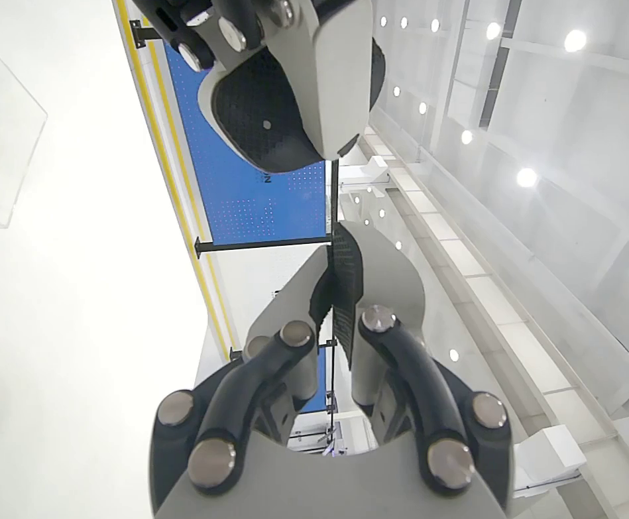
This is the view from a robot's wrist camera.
depth of the spot at (604, 109) (centimeters) ... 273
sensor-to-spot at (372, 195) distance (centimeters) ... 653
3D distance between the spot at (583, 140) and the spot at (372, 195) (centimeters) ... 393
line length the spot at (545, 335) to the spot at (389, 131) (centimeters) ... 463
greater camera distance (the spot at (608, 113), the spot at (476, 56)) ... spot at (476, 56)
camera proximity the spot at (389, 131) vs the spot at (583, 140) ... spot at (583, 140)
